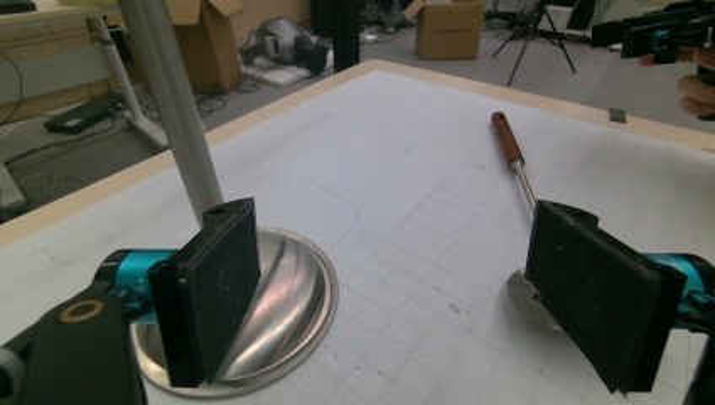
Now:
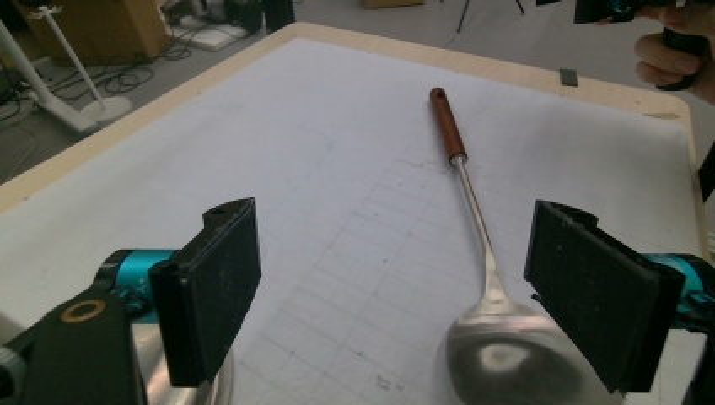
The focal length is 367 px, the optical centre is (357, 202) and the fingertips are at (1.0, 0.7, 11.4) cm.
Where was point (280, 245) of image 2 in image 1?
[370, 212]
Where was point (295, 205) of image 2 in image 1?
[380, 187]
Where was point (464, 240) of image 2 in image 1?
[521, 222]
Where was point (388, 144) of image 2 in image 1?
[456, 151]
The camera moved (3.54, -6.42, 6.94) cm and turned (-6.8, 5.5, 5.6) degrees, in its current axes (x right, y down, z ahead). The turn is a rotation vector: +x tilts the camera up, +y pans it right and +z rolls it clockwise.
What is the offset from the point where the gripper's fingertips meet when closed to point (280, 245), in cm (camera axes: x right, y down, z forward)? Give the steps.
Match in image 1: (370, 212)
Lens distortion: small
With the camera's turn undone = (370, 212) rotated by (6.8, -5.5, -5.6) degrees = (334, 169)
Shift in y = 169 - 245 = -76 px
Pixels from centre = 169 - 202 = -33 px
Depth = (focal length · move down - pixels from centre · move ahead) / shift = (367 · (-6.42) - (-33) · 6.94) / (-76) = (-2356.14 - (-229.02)) / (-76) = -2127.12 / (-76) = 28.0 cm
Right of the camera = (x - centre x) · depth / focal length = (280 - 357) · 28.0 / 367 = -5.9 cm
Down from the camera = (y - centre y) · depth / focal length = (245 - 202) · 28.0 / 367 = 3.3 cm
Offset = (right, down, depth) - fingertips = (-5.9, 3.3, 28.0) - (1.0, 0.7, 11.4) = (-6.9, 2.6, 16.6) cm
If I closed now, would that point be between the fingertips? no
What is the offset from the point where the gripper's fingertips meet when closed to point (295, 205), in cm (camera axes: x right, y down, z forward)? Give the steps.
Match in image 1: (380, 187)
Lens distortion: small
With the camera's turn undone = (380, 187) rotated by (6.8, -5.5, -5.6) degrees = (341, 143)
Shift in y = 143 - 205 = -62 px
Pixels from centre = 143 - 202 = -59 px
Depth = (focal length · move down - pixels from centre · move ahead) / shift = (367 · (-6.42) - (-59) · 6.94) / (-62) = (-2356.14 - (-409.46)) / (-62) = -1946.68 / (-62) = 31.4 cm
Right of the camera = (x - centre x) · depth / focal length = (295 - 357) · 31.4 / 367 = -5.3 cm
Down from the camera = (y - centre y) · depth / focal length = (205 - 202) · 31.4 / 367 = 0.3 cm
Offset = (right, down, depth) - fingertips = (-5.3, 0.3, 31.4) - (1.0, 0.7, 11.4) = (-6.3, -0.4, 20.0) cm
If I closed now, would that point be between the fingertips? no
